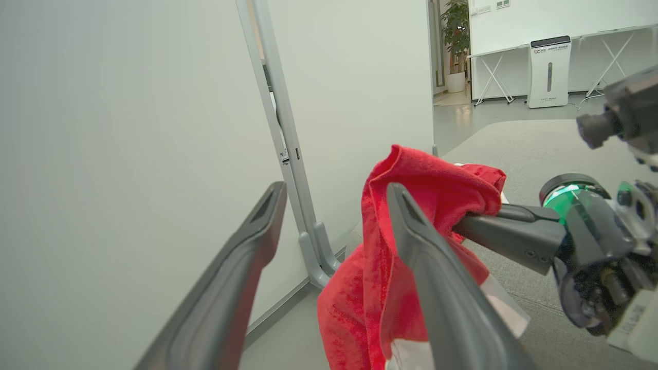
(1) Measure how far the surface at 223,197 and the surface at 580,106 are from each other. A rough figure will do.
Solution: The surface at 580,106 lies at a distance from the surface at 223,197 of about 322 centimetres.
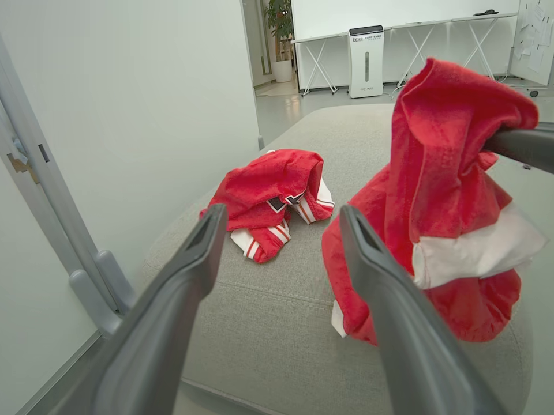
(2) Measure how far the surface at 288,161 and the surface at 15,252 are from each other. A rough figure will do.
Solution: The surface at 15,252 lies at a distance from the surface at 288,161 of about 50 centimetres.
